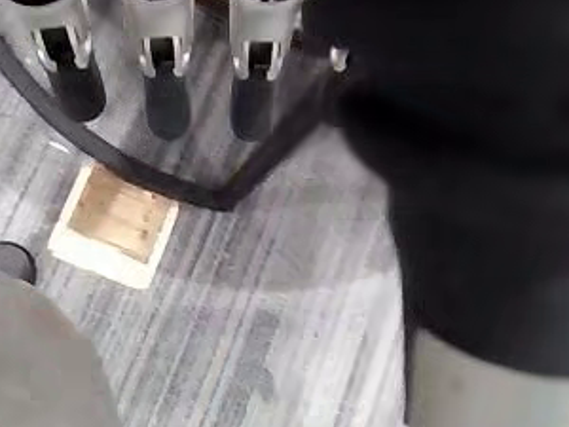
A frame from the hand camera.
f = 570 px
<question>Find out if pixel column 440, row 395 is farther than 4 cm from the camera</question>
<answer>Yep</answer>
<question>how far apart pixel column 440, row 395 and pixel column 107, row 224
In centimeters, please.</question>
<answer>54.9 cm</answer>
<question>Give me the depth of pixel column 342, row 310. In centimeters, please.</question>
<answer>67.1 cm</answer>
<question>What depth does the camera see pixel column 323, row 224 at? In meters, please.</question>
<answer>0.687 m</answer>
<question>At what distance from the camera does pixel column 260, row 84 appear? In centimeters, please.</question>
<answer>17.9 cm</answer>
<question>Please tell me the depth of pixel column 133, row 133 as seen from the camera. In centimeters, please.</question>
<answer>62.3 cm</answer>
